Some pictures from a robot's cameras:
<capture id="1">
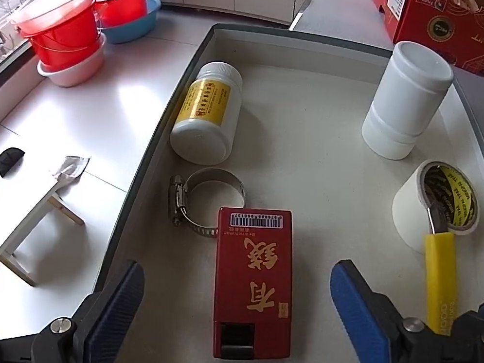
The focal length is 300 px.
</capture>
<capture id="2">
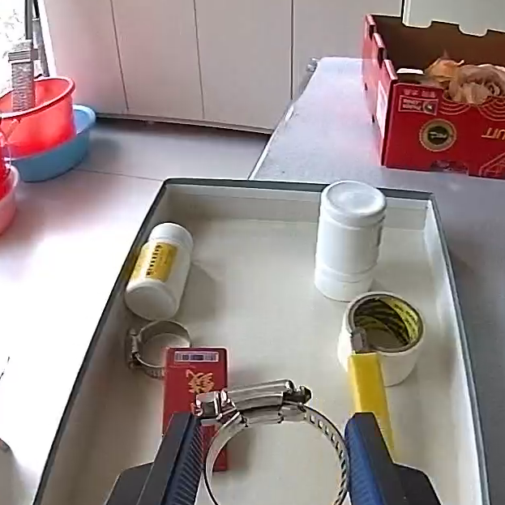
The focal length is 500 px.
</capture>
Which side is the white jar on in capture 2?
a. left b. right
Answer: b.
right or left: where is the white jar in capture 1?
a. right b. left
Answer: a.
